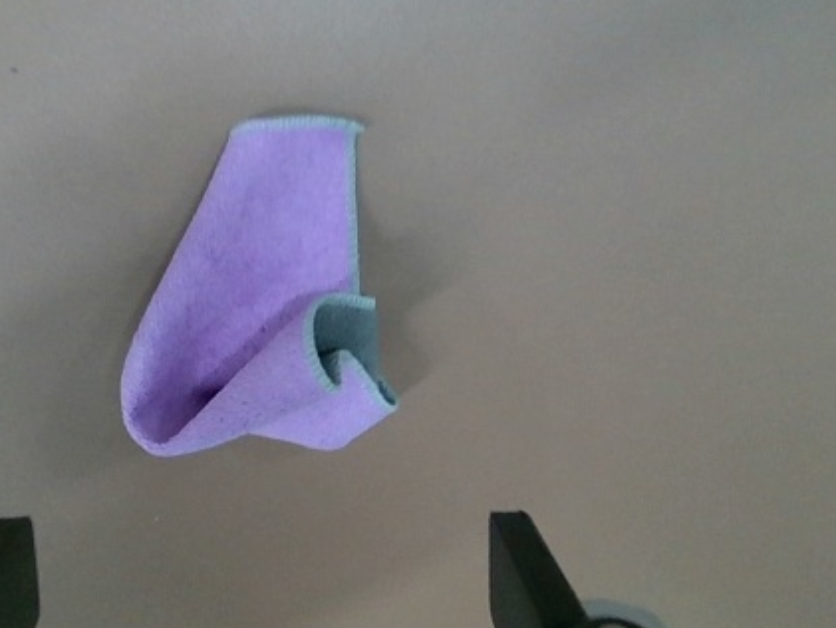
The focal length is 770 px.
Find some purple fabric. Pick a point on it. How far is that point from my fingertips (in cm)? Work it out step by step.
Where the fingertips would meet: at (265, 523), depth ≈ 16.4 cm
Purple fabric: at (300, 368), depth ≈ 31.8 cm
Forward = object depth - fingertip depth = 31.8 - 16.4 = 15.4 cm
Right of the fingertips ≈ 0.4 cm
Down from the fingertips ≈ -0.8 cm
Straight-line distance = sqrt(forward^2 + right^2 + down^2) = sqrt(15.4^2 + 0.4^2 + (-0.8)^2) = 15.4 cm
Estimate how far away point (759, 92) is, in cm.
36.6
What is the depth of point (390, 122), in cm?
36.4
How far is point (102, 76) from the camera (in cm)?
35.2
